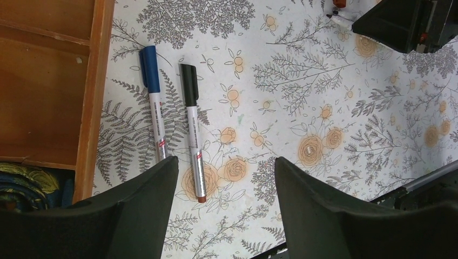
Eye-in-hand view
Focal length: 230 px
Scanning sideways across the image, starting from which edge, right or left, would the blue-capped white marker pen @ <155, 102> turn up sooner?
left
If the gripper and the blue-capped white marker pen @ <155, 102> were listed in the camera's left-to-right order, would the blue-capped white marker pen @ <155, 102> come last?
no
